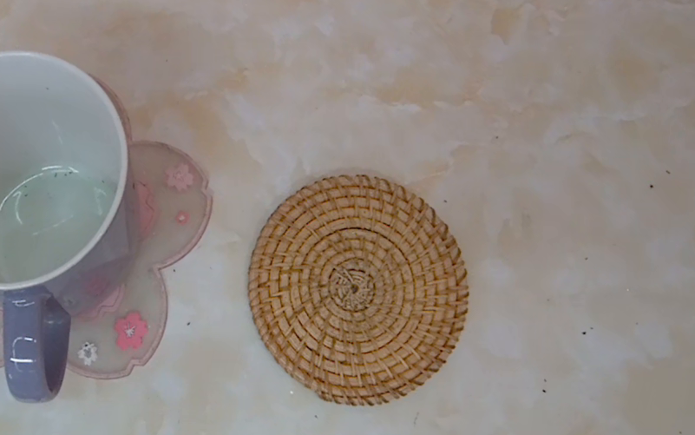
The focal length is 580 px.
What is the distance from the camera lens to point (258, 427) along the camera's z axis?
272 millimetres

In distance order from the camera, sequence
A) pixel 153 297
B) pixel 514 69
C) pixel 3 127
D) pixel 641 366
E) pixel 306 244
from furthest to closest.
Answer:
pixel 514 69 → pixel 641 366 → pixel 306 244 → pixel 153 297 → pixel 3 127

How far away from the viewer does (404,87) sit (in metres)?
0.353

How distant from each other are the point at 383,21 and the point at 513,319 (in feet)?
0.552

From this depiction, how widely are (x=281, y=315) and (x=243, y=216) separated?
0.053 metres

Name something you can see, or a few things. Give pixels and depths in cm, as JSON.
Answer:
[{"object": "lavender cup", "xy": [10, 178], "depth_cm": 26.3}, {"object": "pink flower coaster", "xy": [167, 221], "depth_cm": 29.2}, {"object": "rattan coaster", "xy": [357, 286], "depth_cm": 30.5}]

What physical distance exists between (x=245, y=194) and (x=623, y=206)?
198 millimetres

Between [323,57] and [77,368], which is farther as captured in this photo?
[323,57]

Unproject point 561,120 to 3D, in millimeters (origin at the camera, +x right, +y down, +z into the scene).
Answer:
(108, -46, 370)

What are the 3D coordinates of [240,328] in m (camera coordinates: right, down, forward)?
(-0.053, 0.051, 0.285)

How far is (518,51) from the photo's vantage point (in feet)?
1.242

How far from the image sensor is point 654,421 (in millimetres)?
326

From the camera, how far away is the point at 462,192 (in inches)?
13.42

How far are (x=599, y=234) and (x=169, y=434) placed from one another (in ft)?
0.793

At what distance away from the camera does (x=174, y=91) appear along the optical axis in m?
0.318

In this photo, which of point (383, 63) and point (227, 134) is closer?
point (227, 134)

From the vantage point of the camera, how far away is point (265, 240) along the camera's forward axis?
29.9cm

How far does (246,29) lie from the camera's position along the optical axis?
341 millimetres
